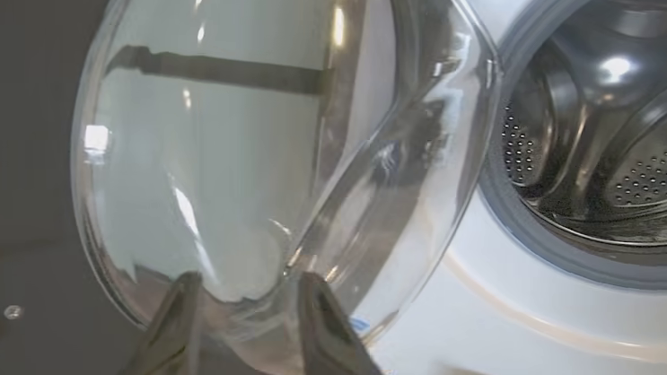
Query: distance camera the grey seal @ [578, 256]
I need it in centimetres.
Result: 51.7
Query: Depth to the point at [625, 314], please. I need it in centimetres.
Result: 52.0
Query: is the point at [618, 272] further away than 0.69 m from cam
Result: No
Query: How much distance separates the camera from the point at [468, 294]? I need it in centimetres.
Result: 56.2
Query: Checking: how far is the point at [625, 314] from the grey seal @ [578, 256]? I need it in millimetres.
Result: 83
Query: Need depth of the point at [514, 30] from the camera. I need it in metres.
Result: 0.460
